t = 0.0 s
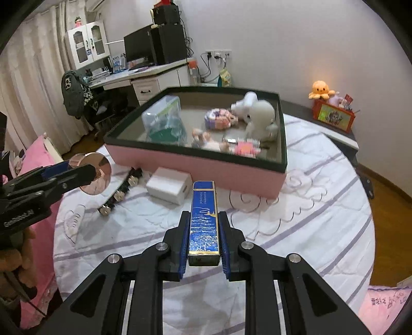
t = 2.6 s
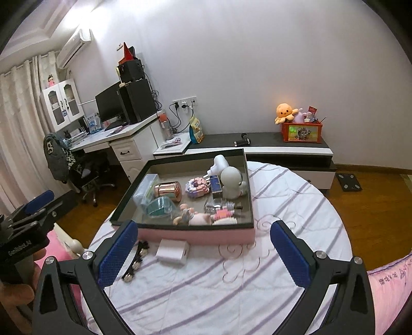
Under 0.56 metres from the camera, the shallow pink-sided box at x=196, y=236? yes
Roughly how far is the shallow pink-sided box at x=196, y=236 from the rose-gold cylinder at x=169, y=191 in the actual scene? about 0.138 metres
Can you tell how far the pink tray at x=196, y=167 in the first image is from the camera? about 0.191 metres
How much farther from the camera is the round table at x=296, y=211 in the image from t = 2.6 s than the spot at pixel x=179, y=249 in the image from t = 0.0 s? 0.187 metres
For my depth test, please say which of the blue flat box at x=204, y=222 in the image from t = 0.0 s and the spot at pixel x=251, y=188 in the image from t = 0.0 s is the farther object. the spot at pixel x=251, y=188 in the image from t = 0.0 s
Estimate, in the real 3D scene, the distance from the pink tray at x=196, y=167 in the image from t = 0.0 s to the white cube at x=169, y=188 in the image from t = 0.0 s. about 0.041 metres
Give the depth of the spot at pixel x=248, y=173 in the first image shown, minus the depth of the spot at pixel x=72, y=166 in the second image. -1.151 metres
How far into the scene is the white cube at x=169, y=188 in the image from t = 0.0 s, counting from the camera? about 0.189 metres
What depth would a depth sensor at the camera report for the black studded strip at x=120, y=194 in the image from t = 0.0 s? about 0.201 metres
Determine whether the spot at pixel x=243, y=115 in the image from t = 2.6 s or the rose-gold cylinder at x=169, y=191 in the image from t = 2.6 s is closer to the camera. the rose-gold cylinder at x=169, y=191 in the image from t = 2.6 s
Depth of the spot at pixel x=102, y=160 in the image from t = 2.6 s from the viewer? about 1.667 metres
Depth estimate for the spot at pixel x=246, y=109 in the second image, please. about 1.215 metres
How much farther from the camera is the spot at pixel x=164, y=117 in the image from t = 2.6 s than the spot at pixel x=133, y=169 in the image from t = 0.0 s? 1.129 metres
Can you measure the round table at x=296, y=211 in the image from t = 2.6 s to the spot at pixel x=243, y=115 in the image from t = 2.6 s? about 1.173 metres
